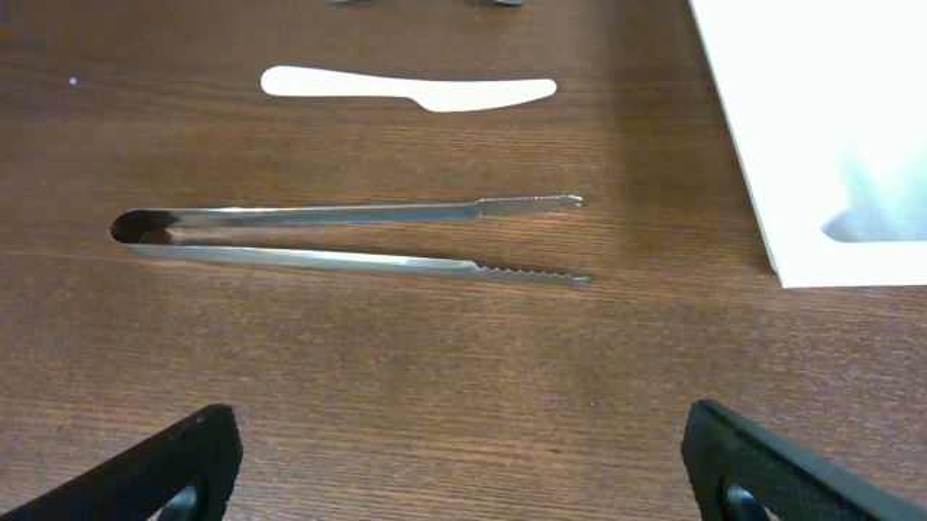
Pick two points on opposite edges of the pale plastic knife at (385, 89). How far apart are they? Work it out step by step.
True size ~ 17.0 cm
Edges: (261, 83), (538, 98)
Apparent size = sqrt((538 - 261)**2 + (98 - 83)**2) = 277 px
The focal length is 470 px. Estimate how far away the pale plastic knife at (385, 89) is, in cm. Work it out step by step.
Depth = focal length * true size / apparent size = 470 * 17.0 / 277 = 28.8 cm
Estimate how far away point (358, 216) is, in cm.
23.6
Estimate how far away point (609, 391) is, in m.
0.186
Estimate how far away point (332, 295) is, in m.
0.218
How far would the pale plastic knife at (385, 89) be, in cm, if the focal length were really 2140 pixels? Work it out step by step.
Depth = focal length * true size / apparent size = 2140 * 17.0 / 277 = 131.3 cm
